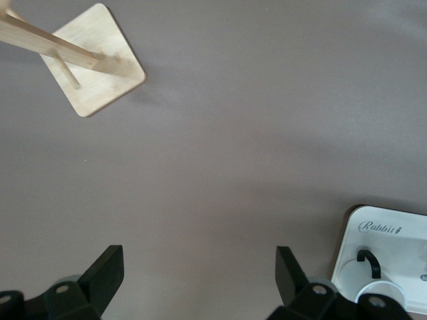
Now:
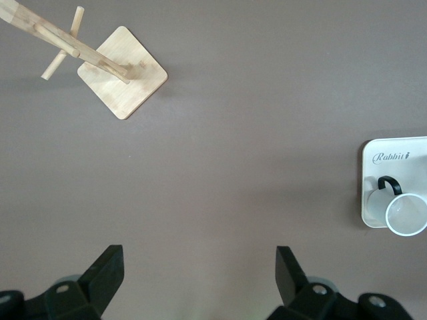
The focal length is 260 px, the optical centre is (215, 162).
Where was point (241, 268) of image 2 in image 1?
[186, 307]
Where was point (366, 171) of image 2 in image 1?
[348, 237]
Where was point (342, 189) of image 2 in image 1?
[317, 250]
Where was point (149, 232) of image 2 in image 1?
[92, 247]
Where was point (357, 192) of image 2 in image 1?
[332, 258]
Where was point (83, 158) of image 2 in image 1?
[30, 150]
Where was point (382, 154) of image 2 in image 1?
[371, 223]
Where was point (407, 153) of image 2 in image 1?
[399, 228]
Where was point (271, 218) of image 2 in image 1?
[231, 263]
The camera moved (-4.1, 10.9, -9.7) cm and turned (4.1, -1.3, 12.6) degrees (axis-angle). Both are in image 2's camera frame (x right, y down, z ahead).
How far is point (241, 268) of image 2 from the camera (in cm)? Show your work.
In image 1: (186, 307)
Lens distortion: small
Corrected for the turn = (186, 307) rotated by (-4.1, 1.3, -12.6) degrees = (227, 335)
Parallax in y = 335 − 268 = 67 px
Pixels from centre = 335 − 162 = 173 px
Depth = (focal length × move down − pixels from centre × move ahead) / parallax = (260 × 10.9 − 173 × (-9.7)) / 67 = (2834 − (-1678.1)) / 67 = 4512.1 / 67 = 67.3 cm
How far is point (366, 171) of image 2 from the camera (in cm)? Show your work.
In image 1: (348, 237)
Lens distortion: small
Corrected for the turn = (348, 237) rotated by (-4.1, 1.3, -12.6) degrees = (374, 226)
Parallax in y = 226 − 171 = 55 px
Pixels from centre = 226 − 162 = 64 px
Depth = (focal length × move down − pixels from centre × move ahead) / parallax = (260 × 10.9 − 64 × (-9.7)) / 55 = (2834 − (-620.8)) / 55 = 3454.8 / 55 = 62.8 cm
